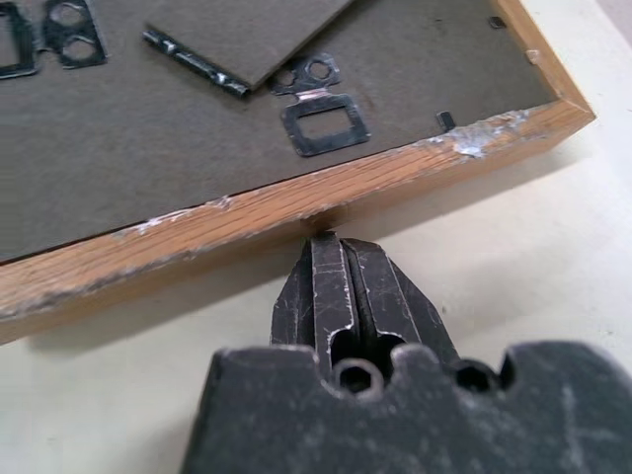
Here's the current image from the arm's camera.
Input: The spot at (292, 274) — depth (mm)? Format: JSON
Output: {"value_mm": 82}
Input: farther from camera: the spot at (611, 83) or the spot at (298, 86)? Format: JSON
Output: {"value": "spot at (611, 83)"}
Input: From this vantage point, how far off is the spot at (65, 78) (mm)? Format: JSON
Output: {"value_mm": 98}
